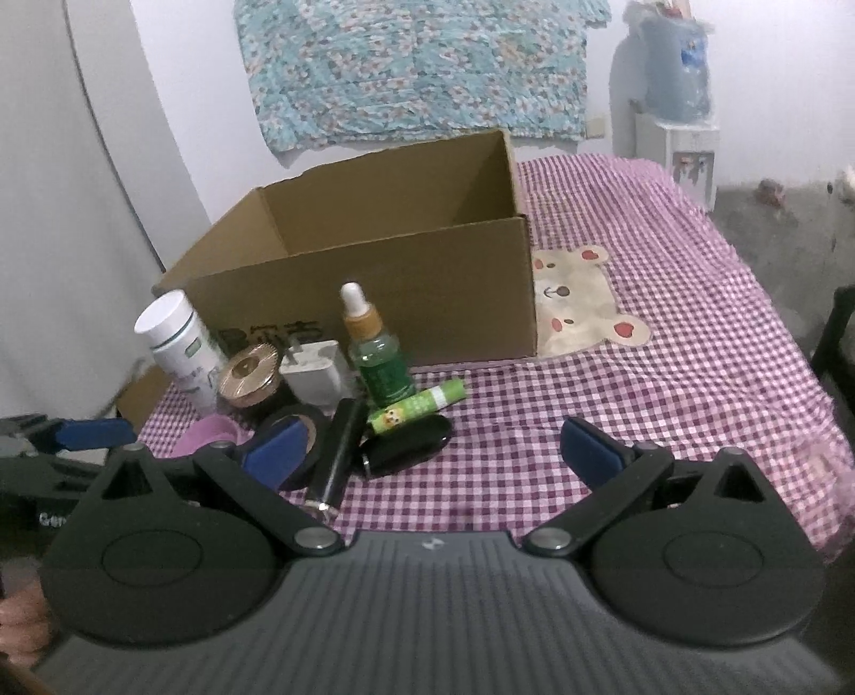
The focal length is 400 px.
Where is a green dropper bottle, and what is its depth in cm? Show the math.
Pixel: (375, 350)
Endpoints: (349, 352), (391, 334)
Apparent size = √((391 − 349)² + (352 − 334)²) = 46 px
Real size ≈ 3.1 cm
Depth = focal length × real size ÷ apparent size = 400 × 3.1 ÷ 46 = 27.0 cm
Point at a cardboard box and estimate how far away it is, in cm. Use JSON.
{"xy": [331, 225], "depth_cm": 48.1}
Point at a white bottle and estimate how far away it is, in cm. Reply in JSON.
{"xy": [185, 350], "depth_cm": 28.5}
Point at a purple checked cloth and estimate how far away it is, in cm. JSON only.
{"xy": [720, 375], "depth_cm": 26.2}
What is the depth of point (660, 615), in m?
0.037
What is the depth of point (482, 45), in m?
1.090
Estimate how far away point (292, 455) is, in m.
0.115
